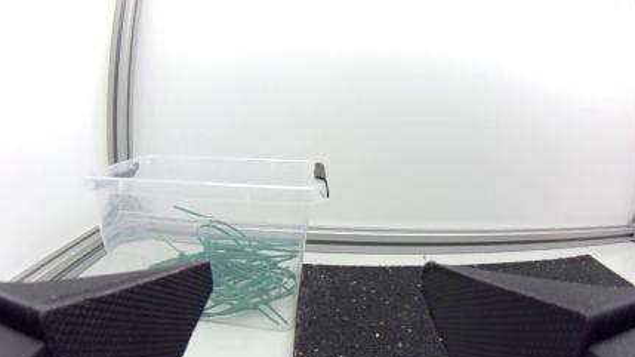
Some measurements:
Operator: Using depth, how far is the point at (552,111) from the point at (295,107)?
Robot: approximately 0.558 meters
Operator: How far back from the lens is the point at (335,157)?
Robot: approximately 0.612 meters
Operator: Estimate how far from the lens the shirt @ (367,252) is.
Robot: This photo doesn't show any shirt.
